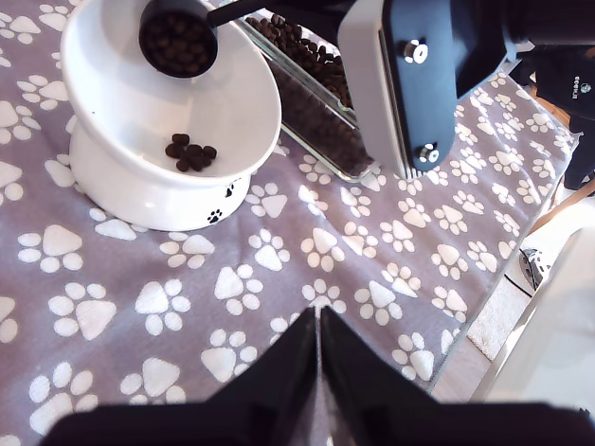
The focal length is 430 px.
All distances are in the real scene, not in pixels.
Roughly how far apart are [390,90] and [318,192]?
0.202 meters

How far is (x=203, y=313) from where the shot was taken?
0.834ft

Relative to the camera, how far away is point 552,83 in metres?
1.569

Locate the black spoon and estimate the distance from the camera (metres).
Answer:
(177, 37), 0.260 metres

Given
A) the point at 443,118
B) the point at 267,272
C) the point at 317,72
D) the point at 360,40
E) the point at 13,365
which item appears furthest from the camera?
the point at 317,72

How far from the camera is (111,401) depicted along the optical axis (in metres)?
0.211

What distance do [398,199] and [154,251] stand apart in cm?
22.0

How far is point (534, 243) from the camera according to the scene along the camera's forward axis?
70.16 inches

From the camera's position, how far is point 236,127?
0.298 meters

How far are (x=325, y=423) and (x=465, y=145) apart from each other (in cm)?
36.0

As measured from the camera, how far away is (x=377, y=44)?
0.141 meters

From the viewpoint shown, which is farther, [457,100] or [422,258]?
[422,258]

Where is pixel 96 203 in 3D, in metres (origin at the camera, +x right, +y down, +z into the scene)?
(-0.122, -0.012, 0.264)

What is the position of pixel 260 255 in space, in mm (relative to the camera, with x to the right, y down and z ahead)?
(-26, 22, 293)

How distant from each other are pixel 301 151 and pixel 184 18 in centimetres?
14.8

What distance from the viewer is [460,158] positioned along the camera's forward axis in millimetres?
465

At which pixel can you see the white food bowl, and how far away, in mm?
(117,108), 257 mm

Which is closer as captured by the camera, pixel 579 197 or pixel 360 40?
pixel 360 40

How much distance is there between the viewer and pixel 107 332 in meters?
0.228
